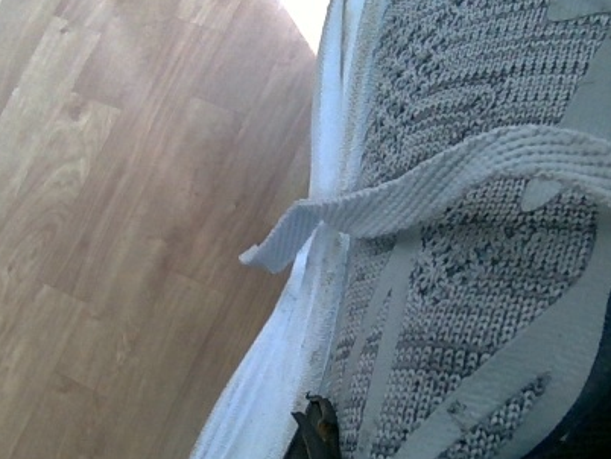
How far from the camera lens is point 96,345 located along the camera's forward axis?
695 millimetres

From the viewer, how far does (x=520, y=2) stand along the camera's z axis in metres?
0.10

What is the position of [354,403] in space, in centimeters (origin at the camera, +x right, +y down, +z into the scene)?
(0.6, 2.3, 7.8)

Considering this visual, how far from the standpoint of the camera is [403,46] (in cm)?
11.2

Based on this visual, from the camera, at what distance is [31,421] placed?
68.5cm

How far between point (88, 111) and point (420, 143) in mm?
745

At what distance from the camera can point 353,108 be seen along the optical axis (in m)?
0.12

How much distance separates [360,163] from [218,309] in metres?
0.59

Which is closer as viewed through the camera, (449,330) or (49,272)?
(449,330)

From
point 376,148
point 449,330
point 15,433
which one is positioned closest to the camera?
point 449,330

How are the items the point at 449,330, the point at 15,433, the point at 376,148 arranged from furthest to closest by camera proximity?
the point at 15,433
the point at 376,148
the point at 449,330

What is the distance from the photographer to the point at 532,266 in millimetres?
72

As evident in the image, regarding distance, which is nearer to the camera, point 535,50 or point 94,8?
point 535,50

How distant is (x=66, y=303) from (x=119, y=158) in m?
0.19

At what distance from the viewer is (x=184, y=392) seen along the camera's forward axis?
0.67 metres

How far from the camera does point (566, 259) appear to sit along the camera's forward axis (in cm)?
7.2

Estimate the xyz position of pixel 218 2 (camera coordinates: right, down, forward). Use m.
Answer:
(-0.110, -0.282, 0.781)

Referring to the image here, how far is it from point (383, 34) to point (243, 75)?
65.6 centimetres

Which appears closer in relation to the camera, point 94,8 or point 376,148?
point 376,148

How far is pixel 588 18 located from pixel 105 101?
2.453 feet

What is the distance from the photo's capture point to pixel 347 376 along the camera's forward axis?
8.2cm

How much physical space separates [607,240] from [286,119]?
67.2cm

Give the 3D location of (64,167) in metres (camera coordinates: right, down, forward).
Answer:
(-0.300, -0.076, 0.755)
